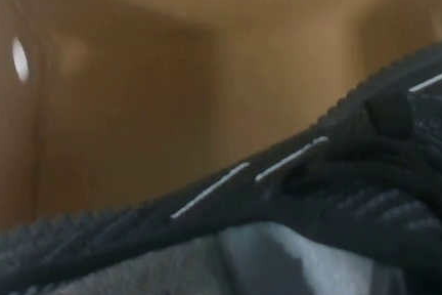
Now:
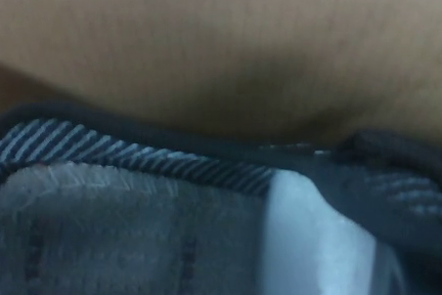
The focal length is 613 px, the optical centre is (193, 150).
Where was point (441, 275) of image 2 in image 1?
on the gripper
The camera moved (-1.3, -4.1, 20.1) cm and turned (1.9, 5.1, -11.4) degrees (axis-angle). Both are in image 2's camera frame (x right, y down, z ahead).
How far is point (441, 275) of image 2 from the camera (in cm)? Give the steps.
In image 1: it moves with the camera, so can't triangulate
Depth ≈ 9.4 cm
